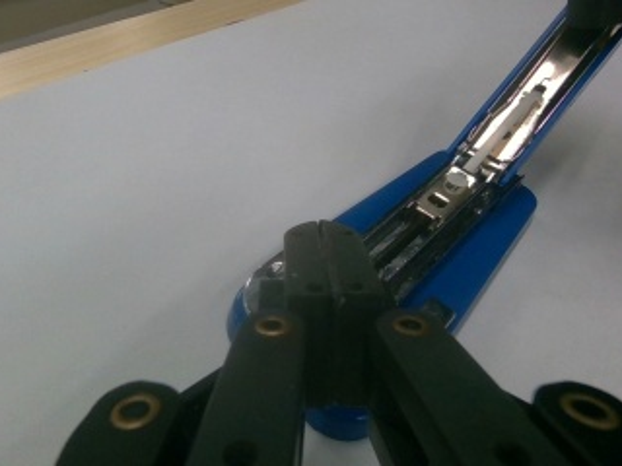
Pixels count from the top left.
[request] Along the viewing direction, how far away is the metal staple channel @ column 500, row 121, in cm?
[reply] That's 16.7 centimetres.
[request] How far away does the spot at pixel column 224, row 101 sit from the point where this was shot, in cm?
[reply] The spot at pixel column 224, row 101 sits about 22.4 centimetres away.
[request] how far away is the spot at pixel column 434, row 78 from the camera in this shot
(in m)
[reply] Looks like 0.268 metres.
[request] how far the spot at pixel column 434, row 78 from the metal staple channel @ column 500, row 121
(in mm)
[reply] Straight line: 115 millimetres.
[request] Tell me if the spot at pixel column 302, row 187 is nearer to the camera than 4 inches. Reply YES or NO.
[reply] NO
